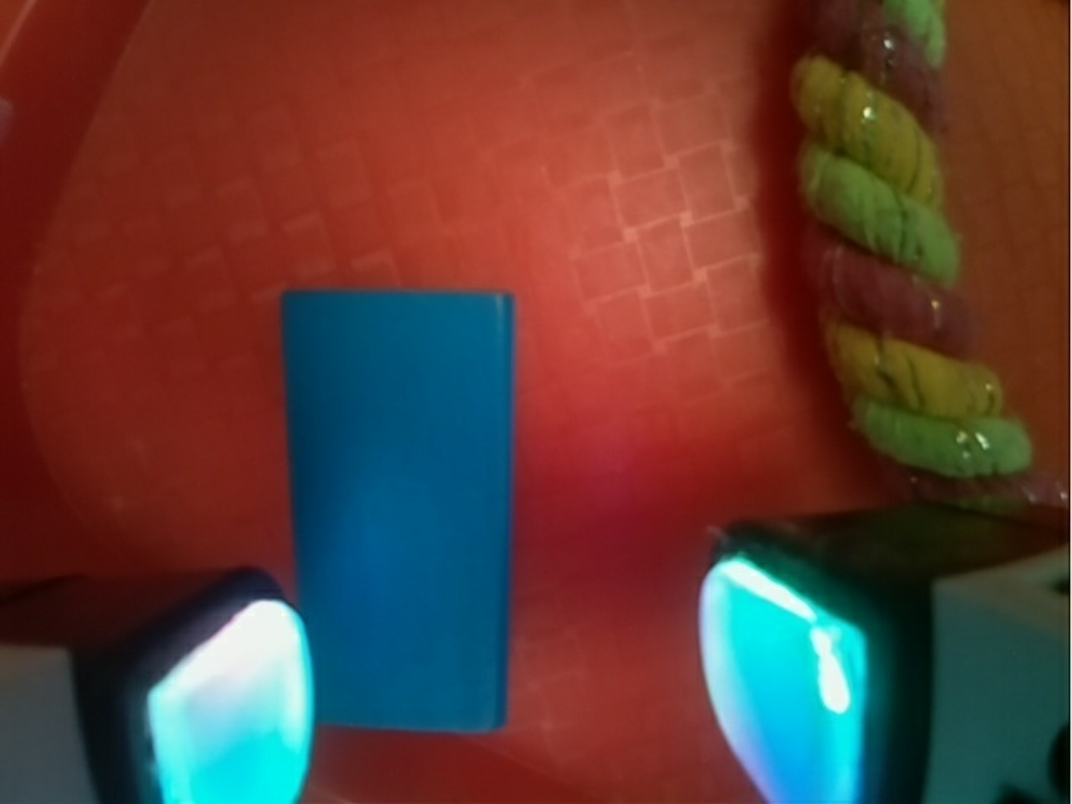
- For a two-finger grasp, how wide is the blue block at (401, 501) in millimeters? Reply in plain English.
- The real-world width of the blue block at (401, 501) is close to 30 millimeters.
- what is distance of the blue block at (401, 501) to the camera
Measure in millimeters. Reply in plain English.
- The blue block at (401, 501) is at a depth of 74 millimeters.
